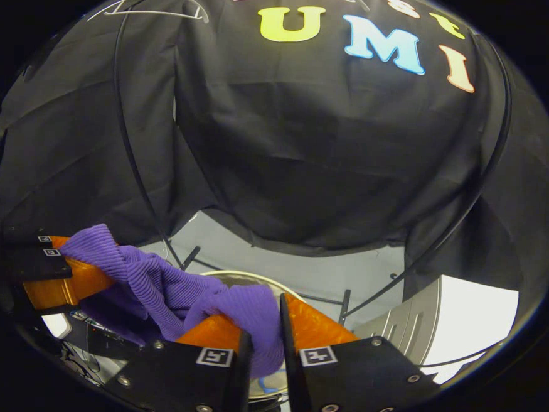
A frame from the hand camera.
Query: Range to pixel (x=139, y=233)? Tell me briefly.
Result: 105.8 centimetres from the camera.
Query: Range to pixel (x=342, y=294)? Tell me briefly.
Result: 107.2 centimetres from the camera.
Query: Range to pixel (x=335, y=306)? Tell me briefly.
Result: 101.9 centimetres from the camera.
